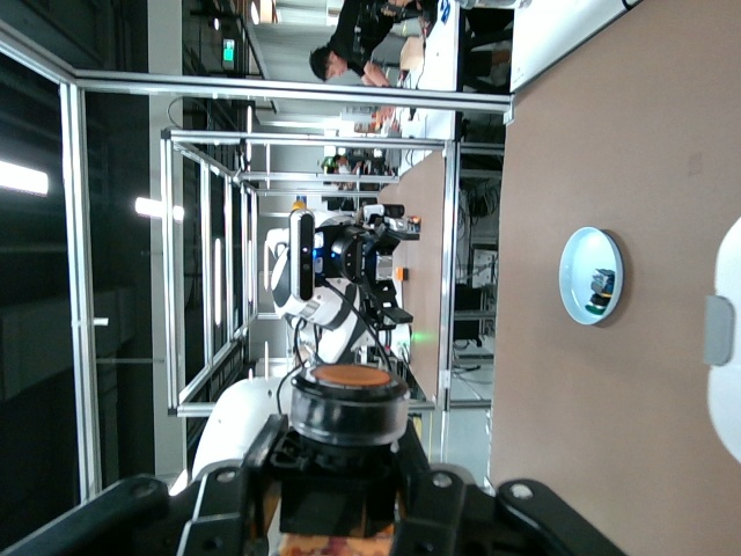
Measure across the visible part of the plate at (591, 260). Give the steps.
Real size ≈ 18.1 cm
Edges: (591, 227), (591, 323)
Size in the image = 323 − 227 = 96 px
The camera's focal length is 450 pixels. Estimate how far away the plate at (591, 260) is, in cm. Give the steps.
Distance from the camera = focal length × real size / size in the image = 450 × 18.1 / 96 = 84.8 cm
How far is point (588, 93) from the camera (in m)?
0.879
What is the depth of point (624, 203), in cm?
76.8
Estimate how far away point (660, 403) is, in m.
0.679
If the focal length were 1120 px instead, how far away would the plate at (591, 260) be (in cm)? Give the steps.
Distance from the camera = focal length × real size / size in the image = 1120 × 18.1 / 96 = 211.2 cm
